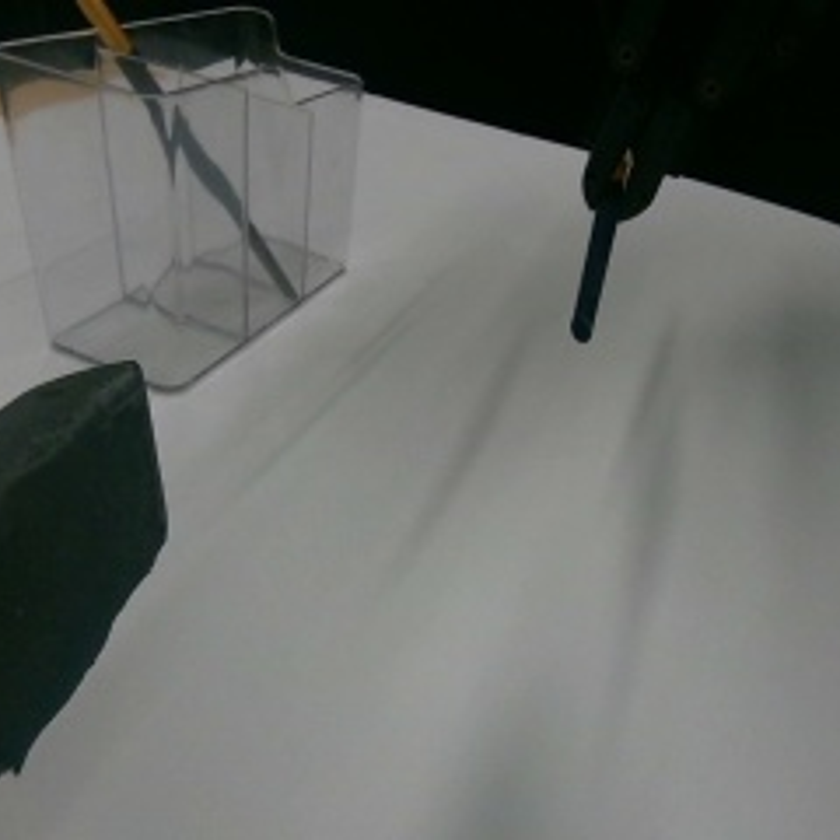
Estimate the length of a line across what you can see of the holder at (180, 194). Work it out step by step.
Physical size ~ 13.0 cm
Edges: (21, 227), (356, 172)
Size in the image = sqrt((356 - 21)**2 + (227 - 172)**2) = 339 px
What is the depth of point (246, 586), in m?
0.21
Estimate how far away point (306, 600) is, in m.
0.21
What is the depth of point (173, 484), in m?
0.23
